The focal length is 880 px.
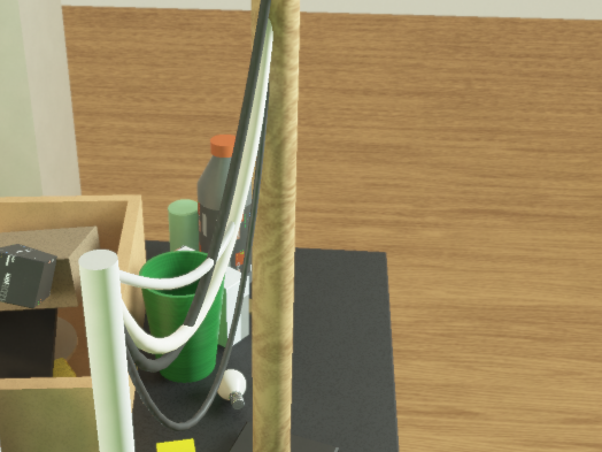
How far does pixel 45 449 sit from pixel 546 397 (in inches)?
71.68

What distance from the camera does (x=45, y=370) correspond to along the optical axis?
0.77 metres

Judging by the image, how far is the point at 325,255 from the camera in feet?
3.39

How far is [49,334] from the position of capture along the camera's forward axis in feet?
2.67

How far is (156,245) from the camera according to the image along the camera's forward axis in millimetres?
1042

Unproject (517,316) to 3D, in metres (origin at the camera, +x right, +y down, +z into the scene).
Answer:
(0.620, 0.260, 2.572)

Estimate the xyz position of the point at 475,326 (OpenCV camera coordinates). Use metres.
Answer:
(0.491, 0.282, 2.527)

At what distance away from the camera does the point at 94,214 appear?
89.1 centimetres

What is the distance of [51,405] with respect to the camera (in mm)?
643

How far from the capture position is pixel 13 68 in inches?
77.30

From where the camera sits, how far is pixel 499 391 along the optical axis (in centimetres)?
228.6

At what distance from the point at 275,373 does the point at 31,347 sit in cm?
27.2

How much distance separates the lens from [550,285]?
2718 mm

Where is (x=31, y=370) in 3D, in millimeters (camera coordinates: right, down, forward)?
(-238, 128, 772)
